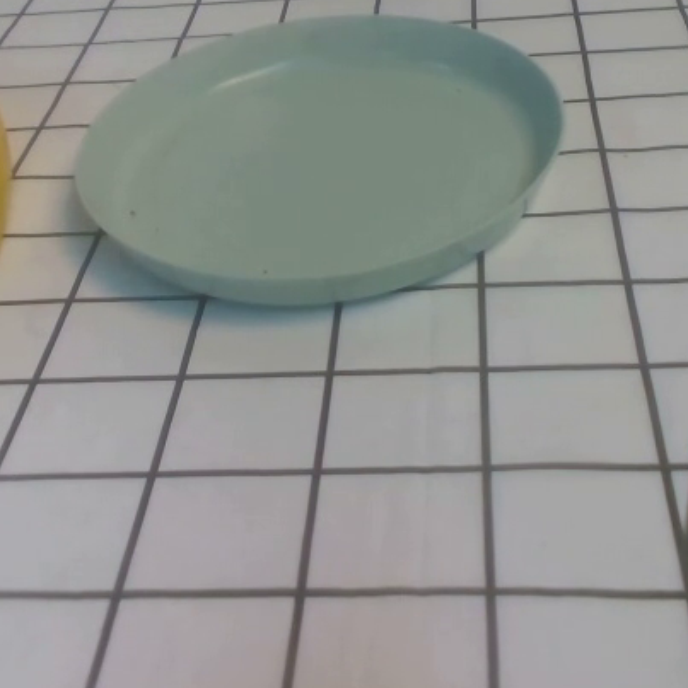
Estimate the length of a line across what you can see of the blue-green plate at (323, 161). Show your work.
True size ≈ 18.4 cm
Edge pixels: (75, 182), (558, 142)
Size in the image = √((558 - 75)² + (182 - 142)²) = 485 px
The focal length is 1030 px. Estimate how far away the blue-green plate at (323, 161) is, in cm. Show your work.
Depth = focal length × true size / size in the image = 1030 × 18.4 / 485 = 39.1 cm
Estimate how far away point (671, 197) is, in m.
0.39
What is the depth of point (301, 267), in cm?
36.5
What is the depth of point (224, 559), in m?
0.28
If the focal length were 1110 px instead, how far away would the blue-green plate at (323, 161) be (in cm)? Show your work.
Depth = focal length × true size / size in the image = 1110 × 18.4 / 485 = 42.1 cm
